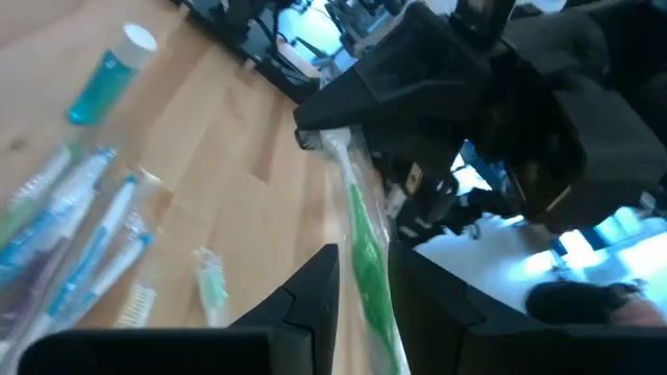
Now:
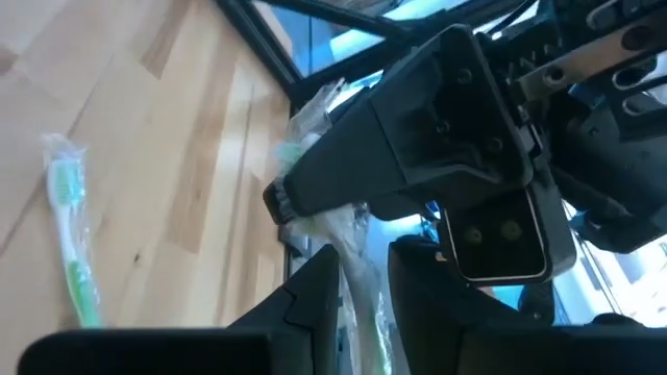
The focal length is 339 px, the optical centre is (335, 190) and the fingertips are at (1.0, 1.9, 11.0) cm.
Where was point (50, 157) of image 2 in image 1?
[199, 266]
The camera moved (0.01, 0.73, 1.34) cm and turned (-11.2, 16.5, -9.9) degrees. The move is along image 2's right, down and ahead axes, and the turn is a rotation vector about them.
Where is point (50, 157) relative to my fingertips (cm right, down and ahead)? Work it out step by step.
Match in image 1: (199, 266)
Lens distortion: small, but there's too little parallax to triangulate reliably
Depth: about 21.8 cm
Right of the camera: about -18.6 cm
Down from the camera: about -2.2 cm
From the fingertips = (right, down, depth) - fingertips = (-18.6, -2.2, 21.8) - (1.0, 1.9, 11.0) = (-19.6, -4.1, 10.8) cm
Between the fingers? no
